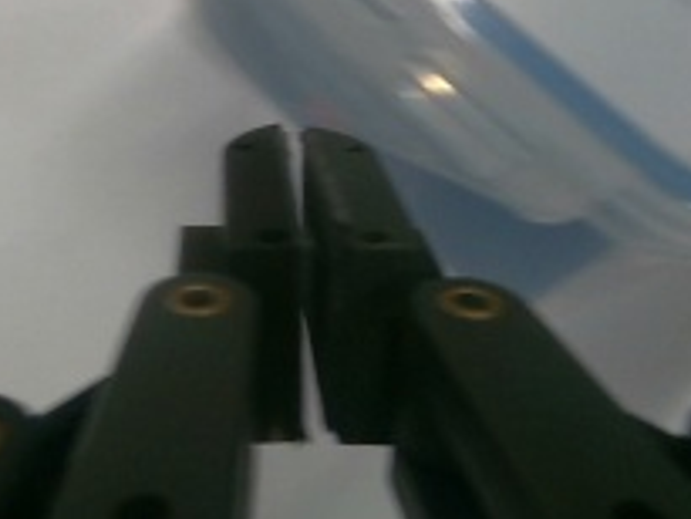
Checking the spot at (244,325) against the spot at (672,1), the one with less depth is the spot at (244,325).
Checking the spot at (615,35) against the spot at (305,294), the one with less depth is the spot at (305,294).
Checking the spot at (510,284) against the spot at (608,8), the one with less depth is the spot at (510,284).
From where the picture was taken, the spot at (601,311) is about one hundred sixty-four millimetres away.
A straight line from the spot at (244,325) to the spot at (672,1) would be one hundred seventy-four millimetres long.
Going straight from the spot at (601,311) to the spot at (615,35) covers seventy-five millimetres.
